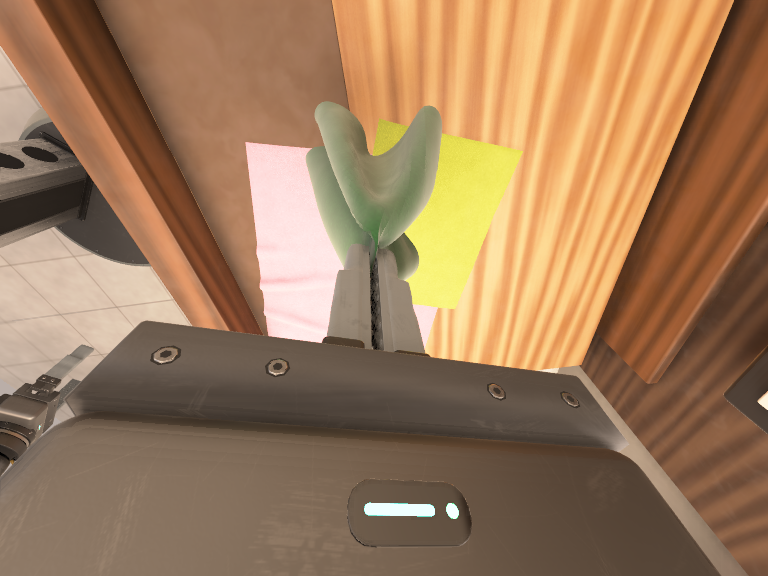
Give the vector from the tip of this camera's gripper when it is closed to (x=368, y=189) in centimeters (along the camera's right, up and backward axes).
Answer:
(-0.1, 4.5, -1.5)

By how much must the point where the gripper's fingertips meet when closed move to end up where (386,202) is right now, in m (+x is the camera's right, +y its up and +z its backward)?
(0.010, 0.032, 0.003)

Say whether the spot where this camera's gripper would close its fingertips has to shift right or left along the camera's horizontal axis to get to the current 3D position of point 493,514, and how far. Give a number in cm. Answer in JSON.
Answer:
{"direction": "right", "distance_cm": 2.6}

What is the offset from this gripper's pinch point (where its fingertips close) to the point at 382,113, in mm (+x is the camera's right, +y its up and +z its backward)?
(6, 245, -258)

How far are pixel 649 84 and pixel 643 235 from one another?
10.80 inches

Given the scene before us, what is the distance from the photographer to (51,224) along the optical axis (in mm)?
824

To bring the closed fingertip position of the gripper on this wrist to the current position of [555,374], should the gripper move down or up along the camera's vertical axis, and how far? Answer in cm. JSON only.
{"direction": "down", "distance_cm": 3.8}

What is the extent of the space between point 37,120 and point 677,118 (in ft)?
4.894

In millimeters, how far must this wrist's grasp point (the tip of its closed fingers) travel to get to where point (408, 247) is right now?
156

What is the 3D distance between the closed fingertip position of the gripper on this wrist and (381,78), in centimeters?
36.4

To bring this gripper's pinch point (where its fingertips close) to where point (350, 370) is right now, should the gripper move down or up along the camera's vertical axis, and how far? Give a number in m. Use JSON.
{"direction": "down", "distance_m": 0.032}

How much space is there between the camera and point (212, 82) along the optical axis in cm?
37.8

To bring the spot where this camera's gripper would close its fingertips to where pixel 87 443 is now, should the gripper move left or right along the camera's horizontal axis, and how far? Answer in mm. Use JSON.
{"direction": "left", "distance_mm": 33}

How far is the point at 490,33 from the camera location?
36.6 centimetres

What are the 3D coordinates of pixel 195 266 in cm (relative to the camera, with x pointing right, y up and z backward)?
(-30.2, 3.4, -44.3)

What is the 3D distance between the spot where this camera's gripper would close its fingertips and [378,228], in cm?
2.4

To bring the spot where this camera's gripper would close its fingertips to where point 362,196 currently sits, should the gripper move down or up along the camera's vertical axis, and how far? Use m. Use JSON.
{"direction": "up", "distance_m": 0.036}

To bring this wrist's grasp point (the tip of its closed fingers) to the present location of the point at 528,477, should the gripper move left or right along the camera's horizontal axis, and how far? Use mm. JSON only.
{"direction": "right", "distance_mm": 35}

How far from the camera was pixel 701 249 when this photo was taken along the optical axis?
453 mm

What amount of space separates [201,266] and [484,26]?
0.540m
